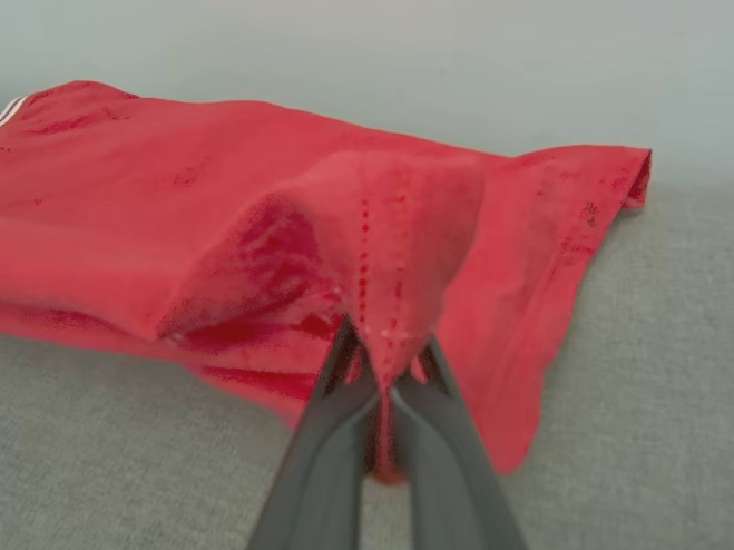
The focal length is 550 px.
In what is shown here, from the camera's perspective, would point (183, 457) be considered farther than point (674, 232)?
No

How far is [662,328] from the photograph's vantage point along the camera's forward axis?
0.739 ft

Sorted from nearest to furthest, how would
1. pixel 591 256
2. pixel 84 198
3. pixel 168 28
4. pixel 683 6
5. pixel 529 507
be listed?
pixel 529 507, pixel 591 256, pixel 84 198, pixel 683 6, pixel 168 28

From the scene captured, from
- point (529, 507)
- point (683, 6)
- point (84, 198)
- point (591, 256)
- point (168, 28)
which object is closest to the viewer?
point (529, 507)

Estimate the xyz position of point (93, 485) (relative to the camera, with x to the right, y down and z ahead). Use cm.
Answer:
(-9.7, 7.5, 19.2)

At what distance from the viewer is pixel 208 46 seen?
50.4 centimetres

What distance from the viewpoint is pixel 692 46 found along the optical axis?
387 mm

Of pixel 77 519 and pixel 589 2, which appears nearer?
pixel 77 519

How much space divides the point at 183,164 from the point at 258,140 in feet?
0.164

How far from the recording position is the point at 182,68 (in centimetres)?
52.9

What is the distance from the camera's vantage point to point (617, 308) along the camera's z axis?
0.234 metres

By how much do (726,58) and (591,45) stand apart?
0.095 m

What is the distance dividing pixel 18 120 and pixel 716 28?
502 millimetres

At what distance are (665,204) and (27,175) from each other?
35.9 centimetres

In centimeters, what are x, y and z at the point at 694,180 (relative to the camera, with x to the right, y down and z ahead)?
(28.1, -8.1, 45.8)

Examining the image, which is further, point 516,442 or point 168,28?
point 168,28

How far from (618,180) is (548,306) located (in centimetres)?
10.0

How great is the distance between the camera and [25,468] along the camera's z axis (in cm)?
19.9

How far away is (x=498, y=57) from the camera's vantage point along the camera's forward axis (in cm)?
43.5

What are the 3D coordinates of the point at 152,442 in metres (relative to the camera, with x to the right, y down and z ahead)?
(-0.080, 0.062, 0.202)

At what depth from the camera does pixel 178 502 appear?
18.6 cm

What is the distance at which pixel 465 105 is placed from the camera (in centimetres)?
47.4

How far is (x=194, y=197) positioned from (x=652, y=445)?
0.247 m
